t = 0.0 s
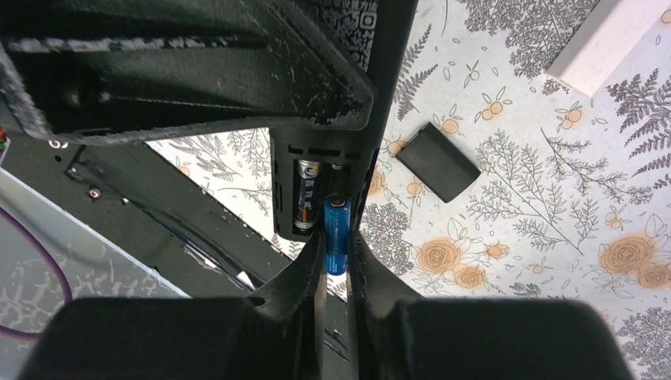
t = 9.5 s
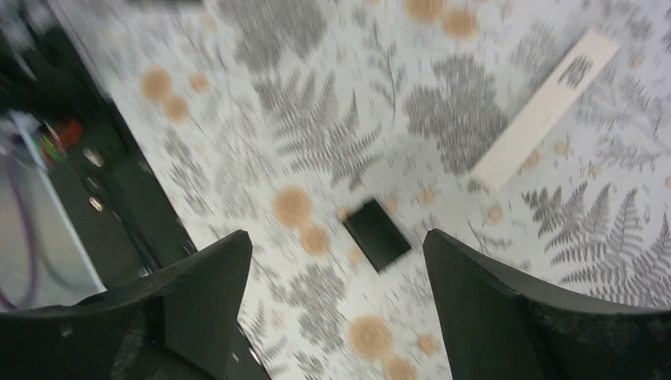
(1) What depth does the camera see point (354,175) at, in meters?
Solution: 0.336
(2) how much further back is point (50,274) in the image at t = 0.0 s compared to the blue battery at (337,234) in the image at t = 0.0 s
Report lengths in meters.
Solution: 0.251
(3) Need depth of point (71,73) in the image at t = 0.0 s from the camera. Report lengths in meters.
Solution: 0.078
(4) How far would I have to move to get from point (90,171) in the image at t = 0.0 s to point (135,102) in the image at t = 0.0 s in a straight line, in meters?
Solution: 0.292
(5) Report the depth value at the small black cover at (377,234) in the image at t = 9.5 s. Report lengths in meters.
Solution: 0.322
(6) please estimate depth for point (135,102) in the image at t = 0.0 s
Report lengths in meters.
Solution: 0.089
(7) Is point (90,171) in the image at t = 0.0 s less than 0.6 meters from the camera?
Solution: yep
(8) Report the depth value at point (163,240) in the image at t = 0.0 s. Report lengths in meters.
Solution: 0.347
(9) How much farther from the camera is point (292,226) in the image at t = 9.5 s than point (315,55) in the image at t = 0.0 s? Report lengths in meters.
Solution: 0.261
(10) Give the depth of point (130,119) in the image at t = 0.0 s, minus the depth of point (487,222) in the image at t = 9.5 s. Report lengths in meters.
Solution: -0.223
